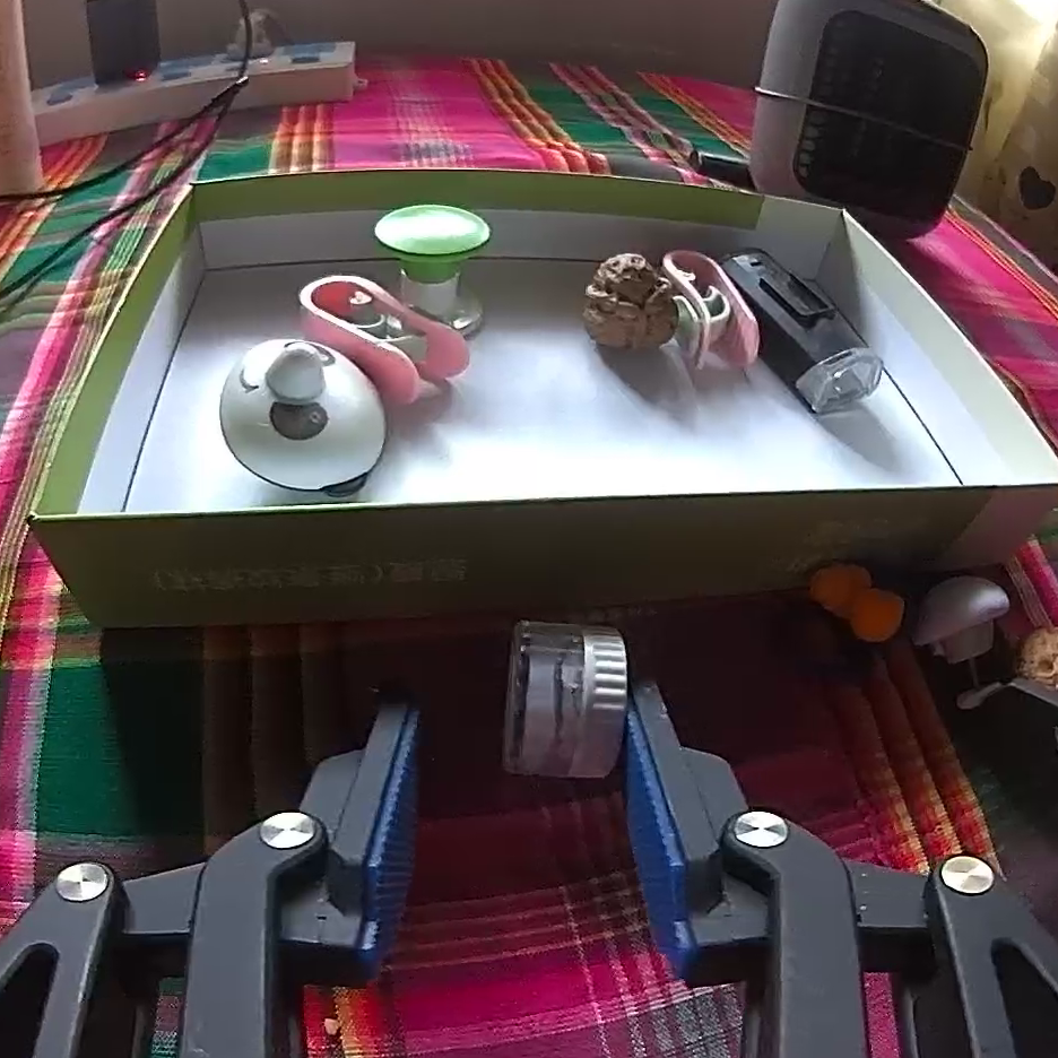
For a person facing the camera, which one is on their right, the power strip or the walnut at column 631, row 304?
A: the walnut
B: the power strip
B
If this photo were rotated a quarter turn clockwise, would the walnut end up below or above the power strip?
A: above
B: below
B
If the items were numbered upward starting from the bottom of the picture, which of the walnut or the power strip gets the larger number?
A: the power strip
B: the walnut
A
